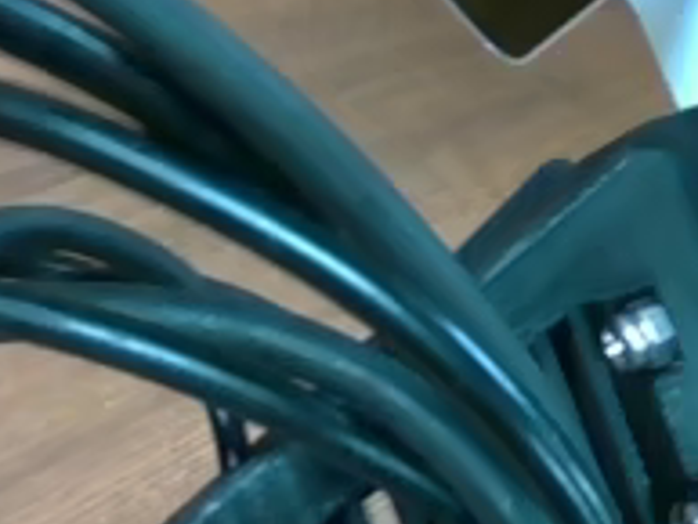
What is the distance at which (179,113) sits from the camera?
0.08 metres

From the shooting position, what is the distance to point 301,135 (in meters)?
0.08

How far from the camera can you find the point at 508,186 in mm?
537

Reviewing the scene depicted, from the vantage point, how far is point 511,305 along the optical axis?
12.1 centimetres

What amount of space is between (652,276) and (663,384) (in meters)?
0.01

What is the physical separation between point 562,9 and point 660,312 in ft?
0.17

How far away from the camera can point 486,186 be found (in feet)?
1.75

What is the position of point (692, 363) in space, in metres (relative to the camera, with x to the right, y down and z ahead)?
(0.036, 0.011, 0.119)

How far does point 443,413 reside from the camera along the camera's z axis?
8.2 centimetres

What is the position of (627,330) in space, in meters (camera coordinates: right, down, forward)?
(0.029, 0.007, 0.121)

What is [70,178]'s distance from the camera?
1.581 ft

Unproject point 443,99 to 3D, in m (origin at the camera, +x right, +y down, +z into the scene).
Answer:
(0.046, -0.077, 0.561)

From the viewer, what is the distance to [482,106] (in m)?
0.56

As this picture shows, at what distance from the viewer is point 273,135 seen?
0.255 feet
